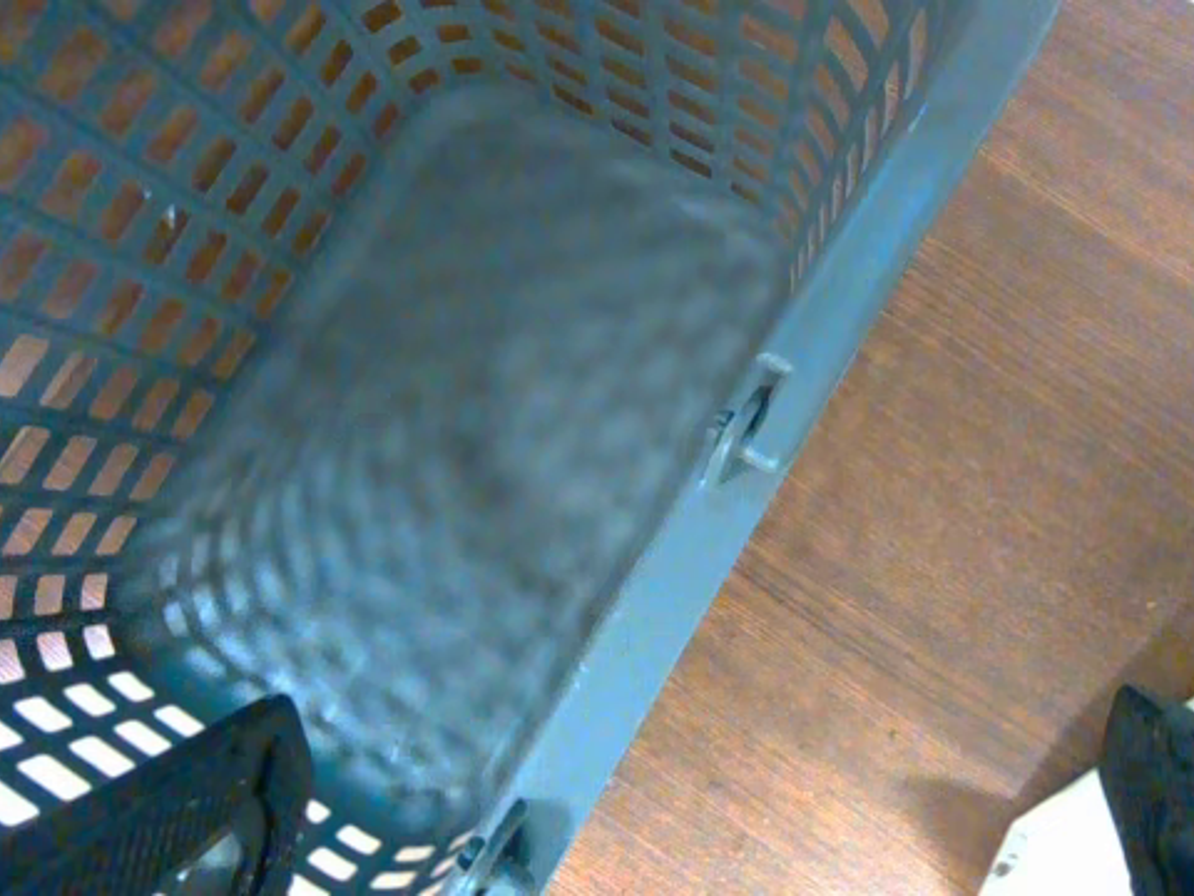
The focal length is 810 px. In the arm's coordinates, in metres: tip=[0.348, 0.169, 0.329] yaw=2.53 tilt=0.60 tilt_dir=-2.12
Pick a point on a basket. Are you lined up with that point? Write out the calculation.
Basket: pixel (406, 275)
Going straight down, the gripper lands at: (739, 606)
Error right in the image ≈ -0.175 m
Error up in the image ≈ 0.171 m
Image right, in the arm's axes = (cos(yaw), sin(yaw)) = (cos(2.53), sin(2.53)) = (-0.819, 0.574)
Image up, in the arm's axes = (-sin(yaw), cos(yaw)) = (-0.574, -0.819)
Move = error right · image right + error up · image up = -0.175 · (-0.819, 0.574) + 0.171 · (-0.574, -0.819) = (0.045, -0.240) m
Goal = tip + move = (0.348, 0.169) + (0.045, -0.240) = (0.393, -0.071) m
Distance to move = √(0.045² + (-0.240)²) = 0.244 m
Lined up (within 0.02 m)? 0.244 ≥ 0.02, so no
